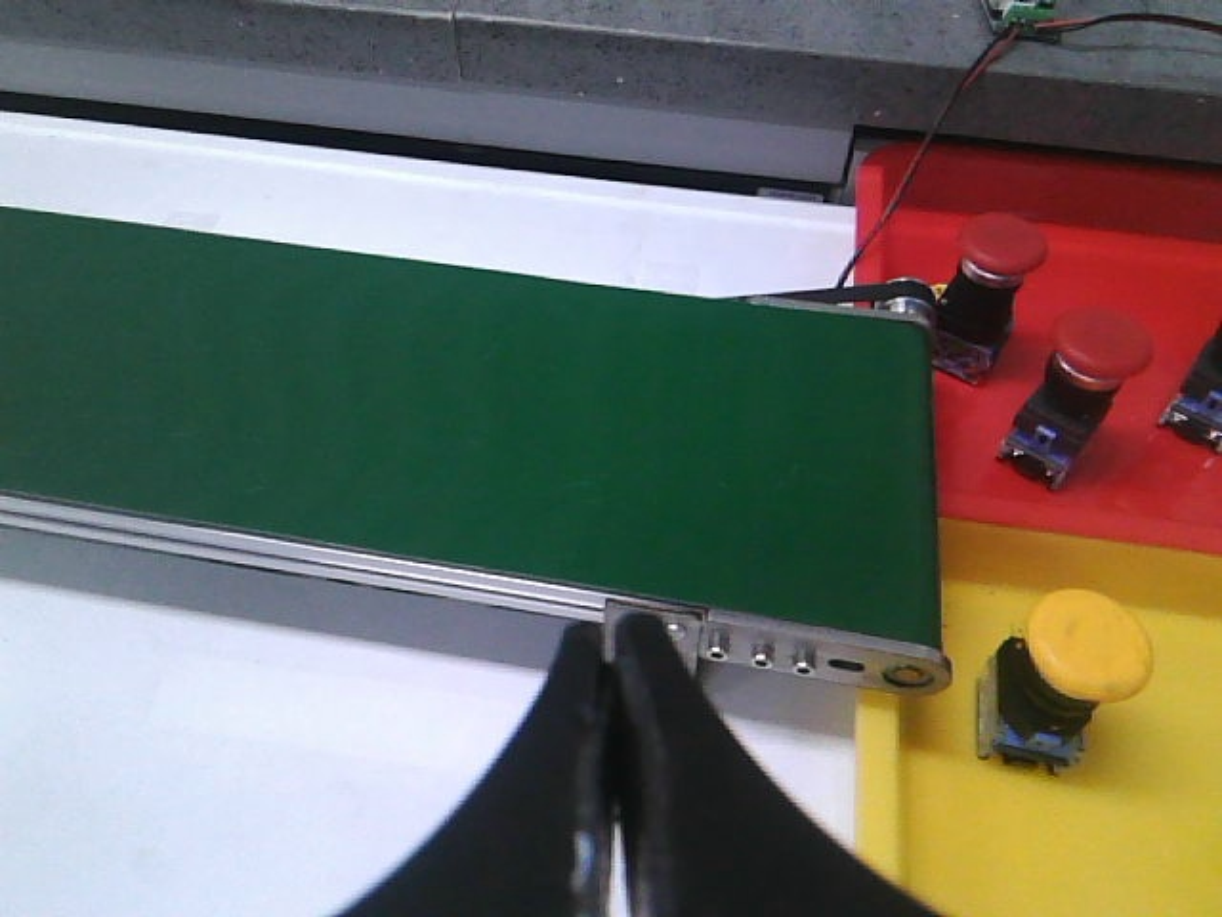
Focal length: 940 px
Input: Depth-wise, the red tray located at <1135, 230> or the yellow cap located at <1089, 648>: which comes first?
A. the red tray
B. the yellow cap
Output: B. the yellow cap
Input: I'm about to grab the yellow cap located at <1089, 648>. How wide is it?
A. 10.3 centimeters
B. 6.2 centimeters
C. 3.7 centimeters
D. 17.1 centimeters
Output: C. 3.7 centimeters
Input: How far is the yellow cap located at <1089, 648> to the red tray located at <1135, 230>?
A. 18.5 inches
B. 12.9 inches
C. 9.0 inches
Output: B. 12.9 inches
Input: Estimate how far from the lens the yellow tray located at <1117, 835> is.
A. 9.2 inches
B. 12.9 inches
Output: B. 12.9 inches
